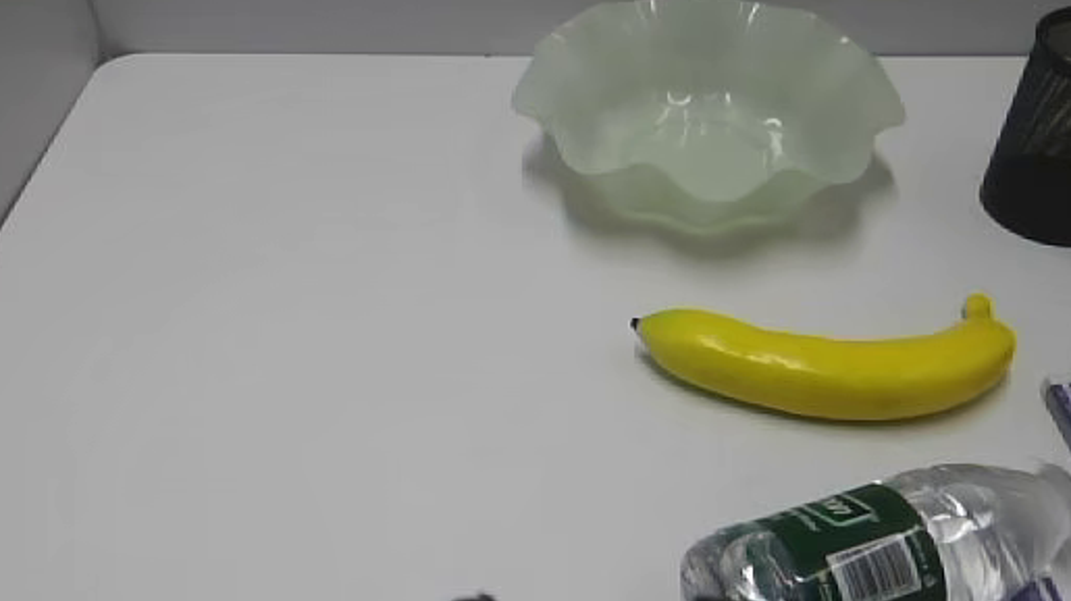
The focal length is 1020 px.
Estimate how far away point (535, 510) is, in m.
0.438
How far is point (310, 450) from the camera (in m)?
0.457
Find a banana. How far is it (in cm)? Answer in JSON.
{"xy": [797, 373], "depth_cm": 45.8}
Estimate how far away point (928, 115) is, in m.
0.658
